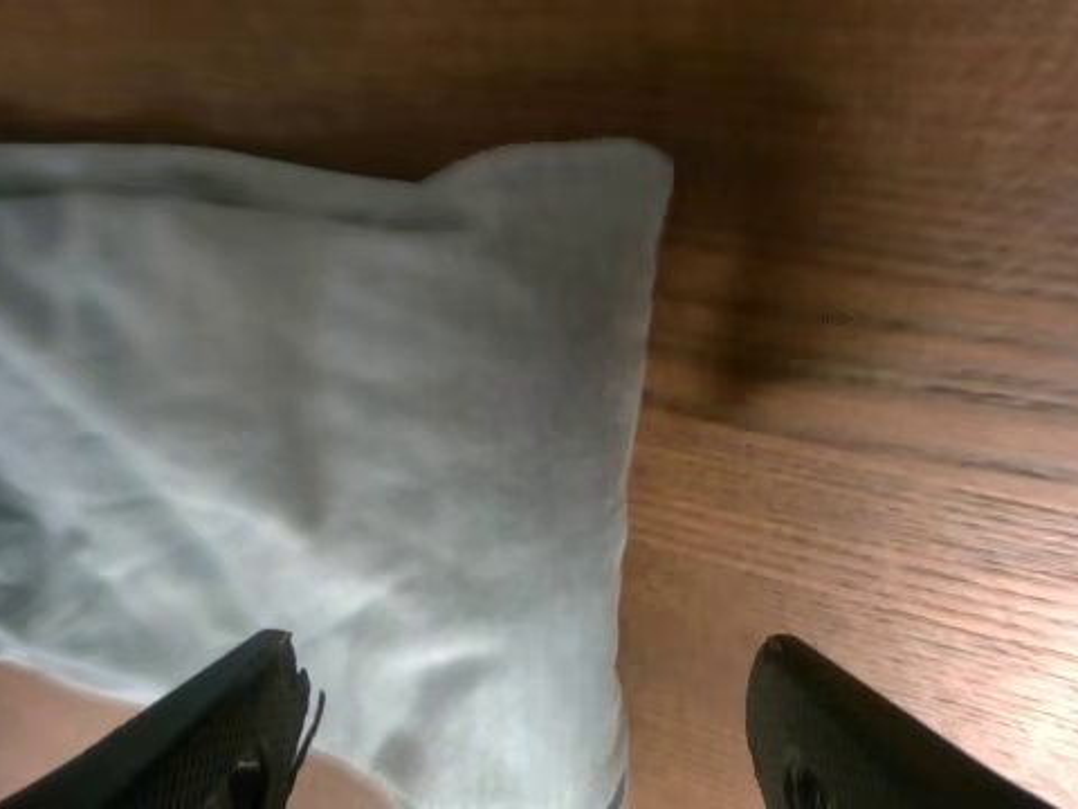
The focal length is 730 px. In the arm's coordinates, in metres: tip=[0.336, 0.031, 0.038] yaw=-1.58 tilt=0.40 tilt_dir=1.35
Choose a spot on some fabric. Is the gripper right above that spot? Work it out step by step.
Fabric: pixel (232, 470)
Where the gripper would land: (625, 503)
Error right in the image ≈ -0.076 m
Error up in the image ≈ 0.001 m
Image right, in the arm's axes = (cos(yaw), sin(yaw)) = (cos(-1.58), sin(-1.58)) = (-0.009, -1.000)
Image up, in the arm's axes = (-sin(yaw), cos(yaw)) = (1.000, -0.009)
Move = error right · image right + error up · image up = -0.076 · (-0.009, -1.000) + 0.001 · (1.000, -0.009) = (0.002, 0.076) m
New position = tip + move = (0.336, 0.031) + (0.002, 0.076) = (0.338, 0.107) m
Length of the move = √(0.002² + 0.076²) = 0.076 m
Lined up (within 0.02 m)? 0.076 ≥ 0.02, so no
